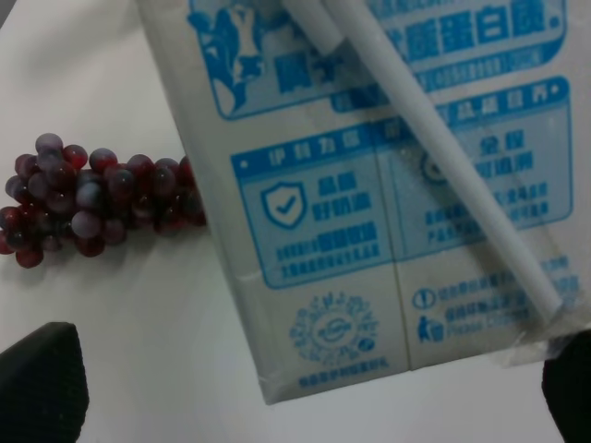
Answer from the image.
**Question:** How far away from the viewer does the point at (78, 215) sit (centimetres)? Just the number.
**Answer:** 36.8

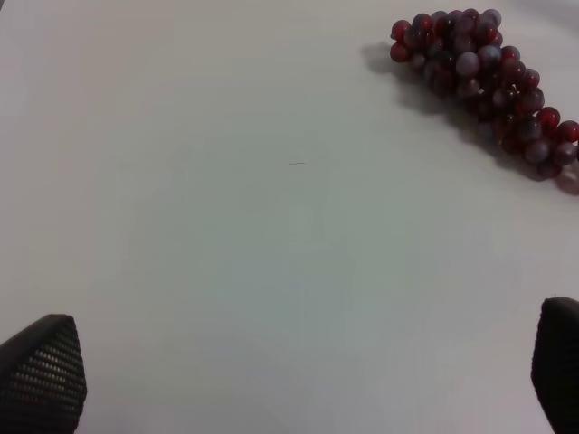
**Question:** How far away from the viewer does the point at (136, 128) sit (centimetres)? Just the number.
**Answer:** 47.7

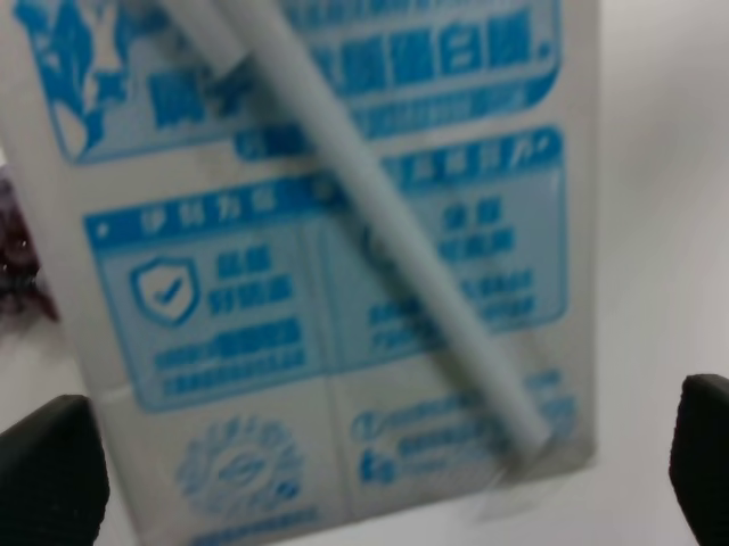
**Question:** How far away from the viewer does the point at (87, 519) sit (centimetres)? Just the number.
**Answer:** 11.9

